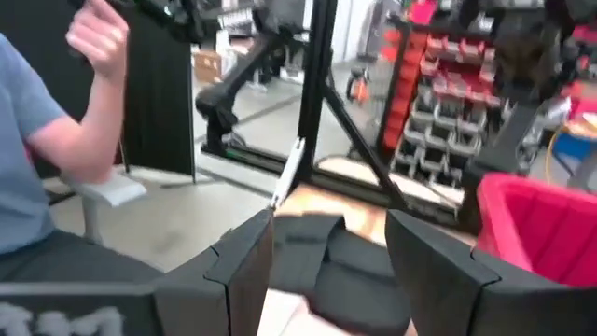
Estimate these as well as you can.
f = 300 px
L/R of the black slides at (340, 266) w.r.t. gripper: right
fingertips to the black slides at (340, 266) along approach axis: 27.0 cm
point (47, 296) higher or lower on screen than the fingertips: lower
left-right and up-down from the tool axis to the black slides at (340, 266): right 4.9 cm and down 22.9 cm
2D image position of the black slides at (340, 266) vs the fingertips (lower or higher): lower
